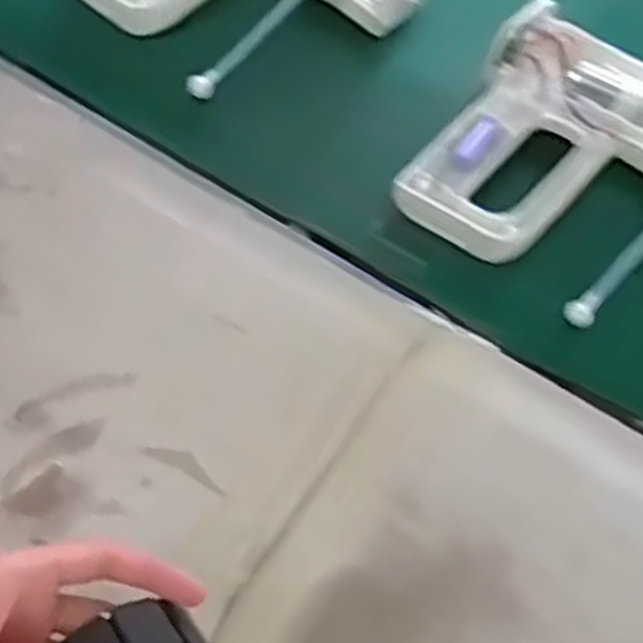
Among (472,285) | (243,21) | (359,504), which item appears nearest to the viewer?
(359,504)

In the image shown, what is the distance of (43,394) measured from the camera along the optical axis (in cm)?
51.2

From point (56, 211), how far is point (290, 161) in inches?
6.66

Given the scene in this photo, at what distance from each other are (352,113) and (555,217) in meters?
0.163

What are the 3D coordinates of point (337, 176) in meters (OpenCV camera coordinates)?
(0.009, -0.099, 0.637)

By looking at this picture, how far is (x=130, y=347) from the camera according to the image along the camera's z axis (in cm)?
53.3

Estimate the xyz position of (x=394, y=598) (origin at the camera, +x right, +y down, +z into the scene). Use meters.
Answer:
(0.038, 0.148, 0.461)

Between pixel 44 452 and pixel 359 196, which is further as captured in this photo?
pixel 359 196

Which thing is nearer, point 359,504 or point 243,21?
point 359,504

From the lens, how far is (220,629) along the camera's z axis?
1.478 ft

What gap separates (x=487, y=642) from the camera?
1.504 ft

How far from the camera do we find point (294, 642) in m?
0.451

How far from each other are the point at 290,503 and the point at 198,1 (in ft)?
1.254

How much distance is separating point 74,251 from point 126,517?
180 mm

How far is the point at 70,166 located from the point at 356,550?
309mm

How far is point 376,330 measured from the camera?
1.796 ft

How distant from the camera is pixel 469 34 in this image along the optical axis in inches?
27.85

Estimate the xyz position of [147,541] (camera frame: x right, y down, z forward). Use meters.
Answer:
(-0.097, 0.123, 0.472)

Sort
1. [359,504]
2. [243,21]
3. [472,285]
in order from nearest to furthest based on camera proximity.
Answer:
[359,504]
[472,285]
[243,21]

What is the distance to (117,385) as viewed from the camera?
1.707 ft

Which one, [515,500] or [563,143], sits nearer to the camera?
[515,500]

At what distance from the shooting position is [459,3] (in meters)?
0.720

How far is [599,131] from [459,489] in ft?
0.874
